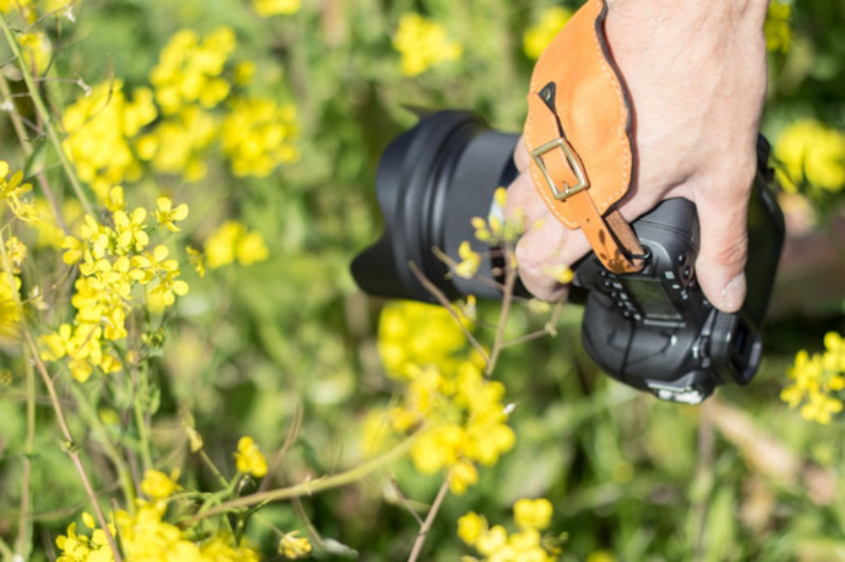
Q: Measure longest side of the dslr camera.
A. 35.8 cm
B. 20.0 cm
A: B
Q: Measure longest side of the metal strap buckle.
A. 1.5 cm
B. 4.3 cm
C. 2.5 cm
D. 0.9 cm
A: C
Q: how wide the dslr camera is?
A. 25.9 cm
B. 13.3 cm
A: B
